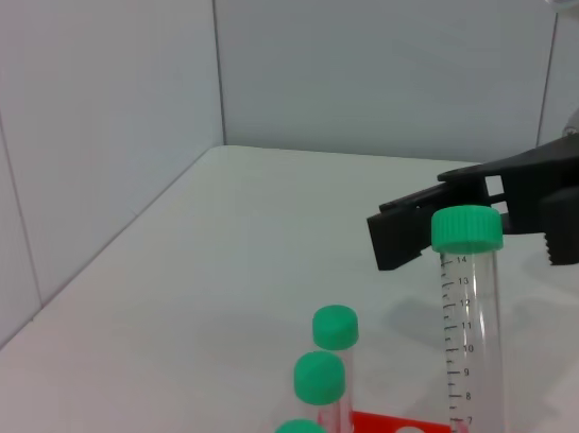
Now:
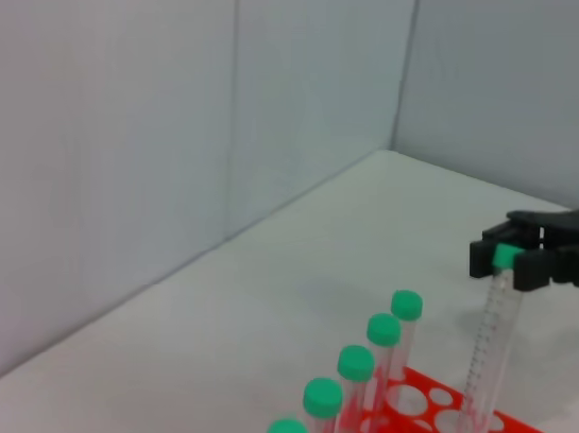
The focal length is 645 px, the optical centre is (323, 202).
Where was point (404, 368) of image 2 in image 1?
[351, 416]
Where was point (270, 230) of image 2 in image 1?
[102, 278]
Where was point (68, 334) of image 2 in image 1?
out of view
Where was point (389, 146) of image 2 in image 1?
[222, 142]
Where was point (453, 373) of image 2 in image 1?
[395, 390]
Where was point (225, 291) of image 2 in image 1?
[58, 381]
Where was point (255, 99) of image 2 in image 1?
[31, 104]
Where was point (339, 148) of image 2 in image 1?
[165, 153]
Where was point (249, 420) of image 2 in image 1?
out of view
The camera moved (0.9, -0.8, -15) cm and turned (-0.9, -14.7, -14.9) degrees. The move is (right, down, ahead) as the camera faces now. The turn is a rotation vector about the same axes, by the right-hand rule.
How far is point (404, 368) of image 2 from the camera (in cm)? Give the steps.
In image 1: (351, 416)
Lens distortion: small
Without the rotation = (351, 416) rotated by (0.9, 14.7, 14.9) degrees = (462, 434)
Parallax in y = 434 − 368 = 66 px
Pixels from centre = 434 − 202 = 232 px
Depth = (focal length × move down − pixels from centre × move ahead) ÷ parallax = (645 × (-0.8) − 232 × (-15)) ÷ 66 = (-516 − (-3480)) ÷ 66 = 2964 ÷ 66 = 44.9 cm
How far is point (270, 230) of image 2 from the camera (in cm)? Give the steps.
In image 1: (102, 278)
Lens distortion: small
Without the rotation = (102, 278) rotated by (0.9, 14.7, 14.9) degrees = (264, 229)
Parallax in x = 264 − 270 = -6 px, too small to triangulate
Depth ≈ 70.8 cm
